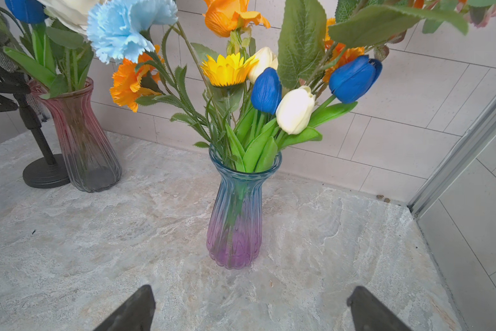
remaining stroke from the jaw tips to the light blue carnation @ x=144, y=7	13.4 cm
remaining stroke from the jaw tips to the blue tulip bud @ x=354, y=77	14.1 cm
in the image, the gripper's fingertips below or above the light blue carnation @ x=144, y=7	below
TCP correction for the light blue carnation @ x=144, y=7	8.4 cm to the left, then 11.8 cm up
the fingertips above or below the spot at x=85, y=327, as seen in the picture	above
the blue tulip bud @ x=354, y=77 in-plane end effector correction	8.9 cm to the right, then 7.2 cm up
